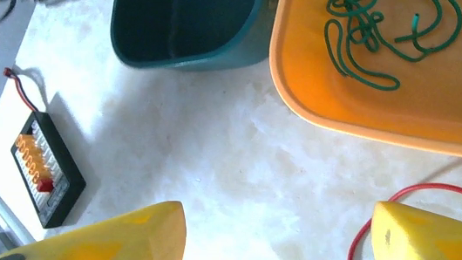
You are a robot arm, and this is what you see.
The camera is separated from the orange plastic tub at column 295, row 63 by 229 millimetres.
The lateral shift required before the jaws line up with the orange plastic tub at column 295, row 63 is 13 millimetres to the right.
